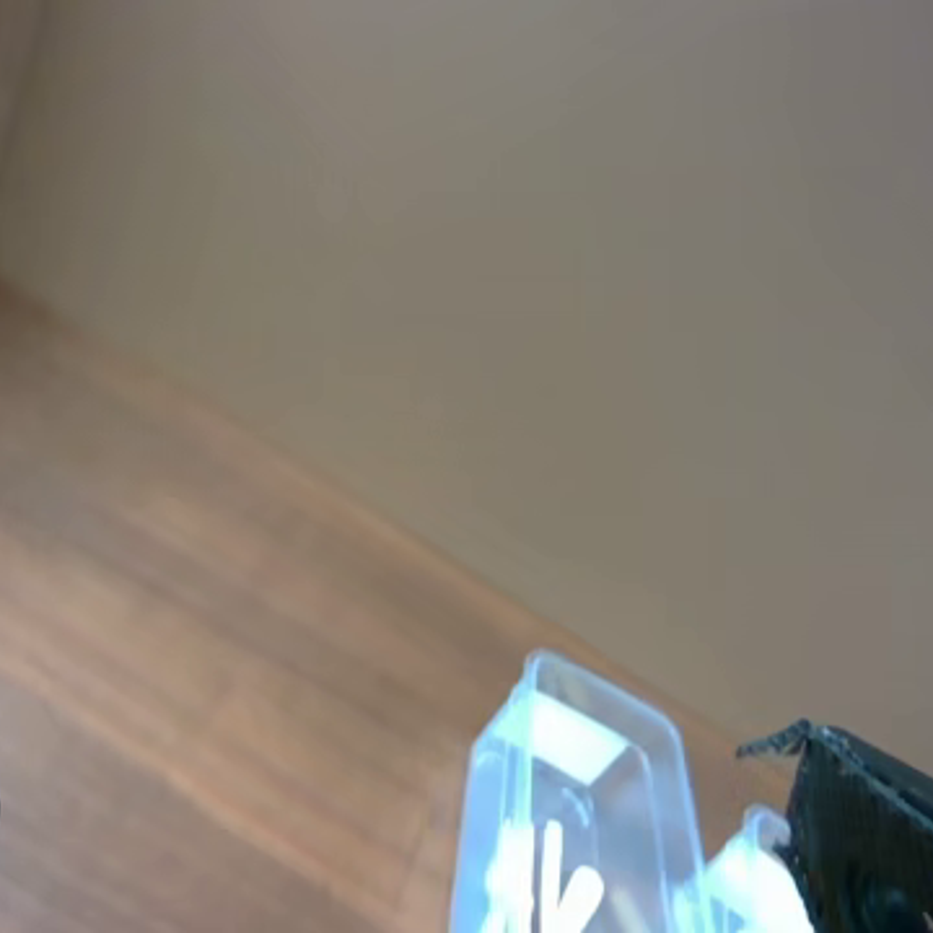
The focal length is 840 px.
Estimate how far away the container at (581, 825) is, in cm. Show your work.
Physical size ≈ 15.6 cm
Opposite edges: (465, 793), (690, 793)
Size in pixels = 690 − 465 = 225 px
Depth = focal length × physical size / size in pixels = 840 × 15.6 / 225 = 58.2 cm
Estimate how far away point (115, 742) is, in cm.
51.1
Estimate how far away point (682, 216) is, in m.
0.63
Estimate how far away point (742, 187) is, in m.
0.61
